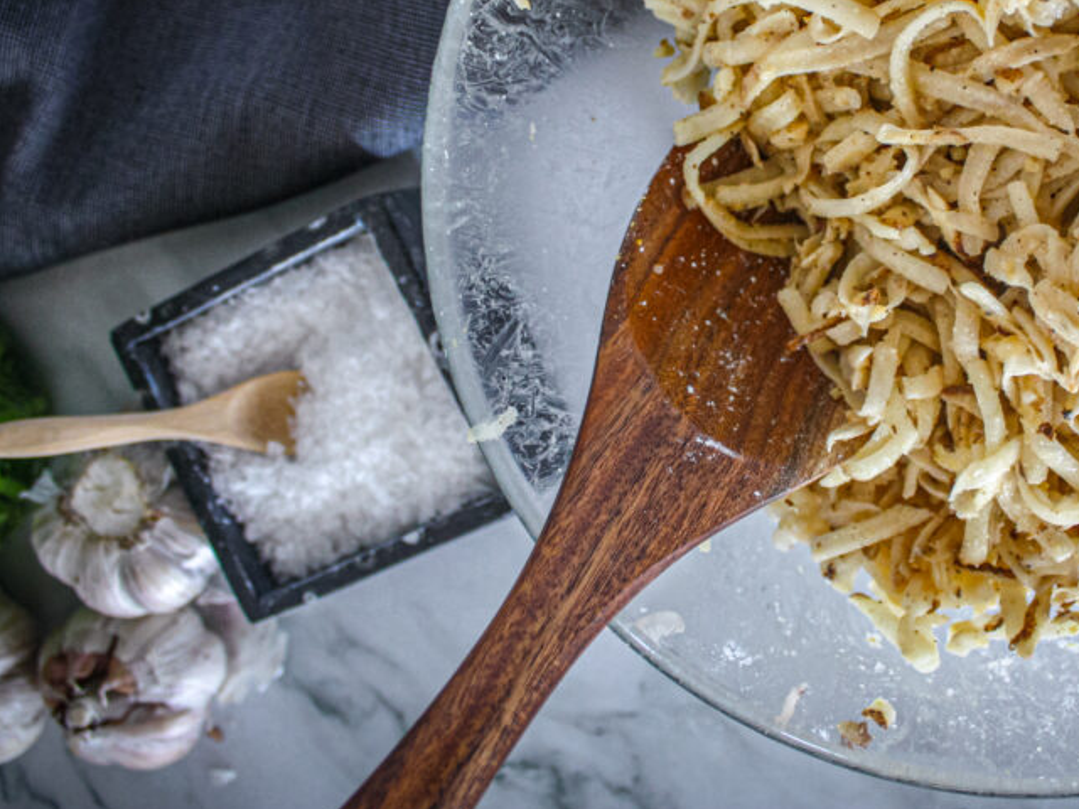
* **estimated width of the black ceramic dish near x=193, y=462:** 10.1cm.
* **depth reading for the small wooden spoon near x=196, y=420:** 45.9cm.
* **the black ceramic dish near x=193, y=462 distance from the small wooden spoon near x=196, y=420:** 1.4cm.
